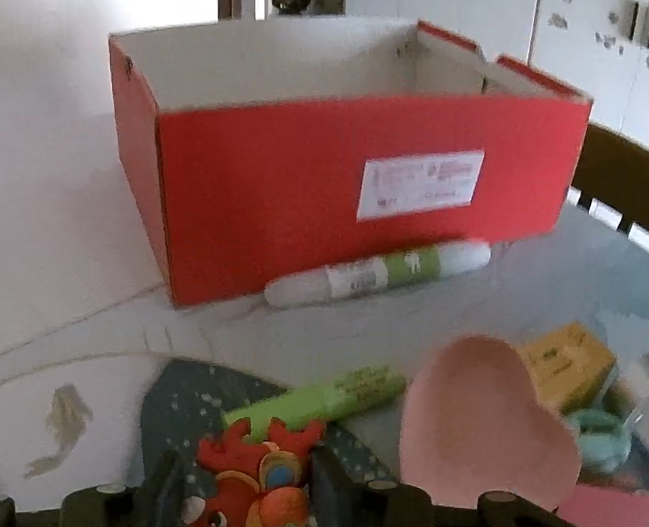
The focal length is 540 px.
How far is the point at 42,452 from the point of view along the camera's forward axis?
0.615 feet

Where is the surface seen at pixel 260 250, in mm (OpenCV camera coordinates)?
(-31, -6, 264)

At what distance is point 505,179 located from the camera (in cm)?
30.9

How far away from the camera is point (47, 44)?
3.087 feet

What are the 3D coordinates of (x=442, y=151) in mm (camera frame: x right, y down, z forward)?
(62, -59, 274)

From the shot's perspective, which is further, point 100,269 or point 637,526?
point 100,269

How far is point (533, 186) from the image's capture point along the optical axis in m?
0.326

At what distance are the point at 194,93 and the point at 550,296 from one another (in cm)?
29.3

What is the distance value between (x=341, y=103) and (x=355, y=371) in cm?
11.6

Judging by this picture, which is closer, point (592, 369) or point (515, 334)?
point (592, 369)

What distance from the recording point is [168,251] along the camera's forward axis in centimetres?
24.2

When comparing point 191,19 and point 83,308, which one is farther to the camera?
point 191,19

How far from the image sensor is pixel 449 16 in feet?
6.395

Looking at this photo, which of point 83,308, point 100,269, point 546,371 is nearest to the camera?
point 546,371

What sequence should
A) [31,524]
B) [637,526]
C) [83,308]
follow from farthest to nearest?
1. [83,308]
2. [637,526]
3. [31,524]

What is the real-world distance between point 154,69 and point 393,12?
6.722ft

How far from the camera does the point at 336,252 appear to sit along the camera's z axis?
287mm

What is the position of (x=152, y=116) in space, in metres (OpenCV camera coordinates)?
(-0.072, -0.065, 0.219)

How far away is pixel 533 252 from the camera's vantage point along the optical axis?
13.51 inches

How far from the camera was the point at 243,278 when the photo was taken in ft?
0.885

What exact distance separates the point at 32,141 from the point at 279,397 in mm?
379

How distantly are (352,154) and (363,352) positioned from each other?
93 mm

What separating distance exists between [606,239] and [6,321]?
406mm
